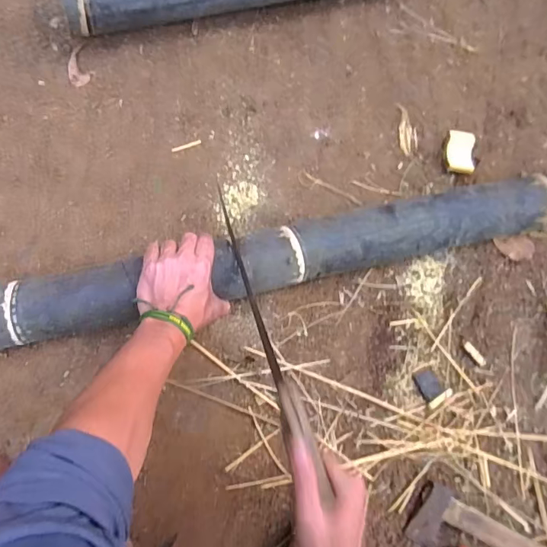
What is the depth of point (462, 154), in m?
0.663
